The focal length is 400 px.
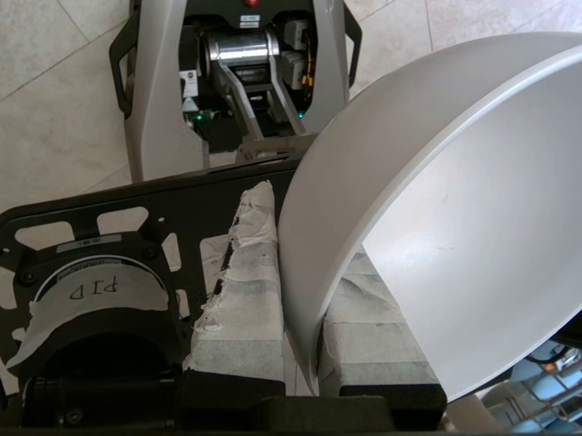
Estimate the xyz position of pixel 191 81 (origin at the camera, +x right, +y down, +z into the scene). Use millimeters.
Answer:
(-227, -310, 904)

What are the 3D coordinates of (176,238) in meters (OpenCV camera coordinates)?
(-0.083, 0.015, 0.286)

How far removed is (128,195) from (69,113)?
92.5 cm

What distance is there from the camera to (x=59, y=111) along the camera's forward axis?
1.008 m

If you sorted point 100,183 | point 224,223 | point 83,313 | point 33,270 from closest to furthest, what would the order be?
1. point 83,313
2. point 33,270
3. point 224,223
4. point 100,183

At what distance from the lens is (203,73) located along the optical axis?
926mm

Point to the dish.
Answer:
(477,199)

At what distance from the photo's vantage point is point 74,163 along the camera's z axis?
43.35 inches

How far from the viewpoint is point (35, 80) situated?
943 millimetres

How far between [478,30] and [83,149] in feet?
4.276

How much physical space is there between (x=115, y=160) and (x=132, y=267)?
0.995 m

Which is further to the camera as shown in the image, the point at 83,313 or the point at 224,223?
the point at 224,223

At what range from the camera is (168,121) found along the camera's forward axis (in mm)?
893

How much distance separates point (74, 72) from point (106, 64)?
0.270ft

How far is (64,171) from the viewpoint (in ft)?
3.607

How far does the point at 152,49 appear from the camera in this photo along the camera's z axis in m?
0.800

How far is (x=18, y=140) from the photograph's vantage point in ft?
3.295

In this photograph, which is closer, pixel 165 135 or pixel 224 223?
pixel 224 223
